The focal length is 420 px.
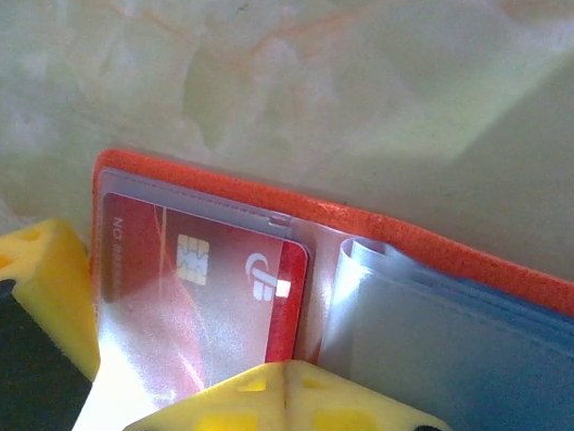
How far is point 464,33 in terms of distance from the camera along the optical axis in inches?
2.72

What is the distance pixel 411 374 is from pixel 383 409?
0.014m

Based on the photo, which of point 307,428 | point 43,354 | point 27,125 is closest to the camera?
point 307,428

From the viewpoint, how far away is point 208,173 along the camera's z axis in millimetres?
95

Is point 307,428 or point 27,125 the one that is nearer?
point 307,428

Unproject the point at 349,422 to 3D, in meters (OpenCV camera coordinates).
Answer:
(0.011, 0.035, 0.072)

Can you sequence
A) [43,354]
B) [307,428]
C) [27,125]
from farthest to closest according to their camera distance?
[27,125]
[43,354]
[307,428]

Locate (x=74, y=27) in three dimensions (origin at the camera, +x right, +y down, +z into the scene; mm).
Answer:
(-53, -47, 104)

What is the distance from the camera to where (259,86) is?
8.6 cm

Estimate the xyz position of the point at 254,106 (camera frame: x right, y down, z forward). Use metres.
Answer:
(-0.007, -0.022, 0.088)

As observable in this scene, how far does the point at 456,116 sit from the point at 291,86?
31mm

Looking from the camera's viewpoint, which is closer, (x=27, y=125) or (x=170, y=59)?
(x=170, y=59)

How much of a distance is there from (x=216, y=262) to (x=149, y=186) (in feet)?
0.082

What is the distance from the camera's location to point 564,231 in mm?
69

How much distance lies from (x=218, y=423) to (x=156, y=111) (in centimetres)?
6.8

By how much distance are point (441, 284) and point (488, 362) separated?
1.5 cm

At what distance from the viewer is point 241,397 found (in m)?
0.074

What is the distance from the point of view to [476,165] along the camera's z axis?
0.073 metres

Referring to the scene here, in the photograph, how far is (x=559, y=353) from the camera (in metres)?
0.069

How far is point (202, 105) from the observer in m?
0.093

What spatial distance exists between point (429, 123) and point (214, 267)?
5.5 centimetres

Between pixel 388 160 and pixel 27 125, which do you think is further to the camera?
pixel 27 125

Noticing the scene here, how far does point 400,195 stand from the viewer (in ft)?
0.259
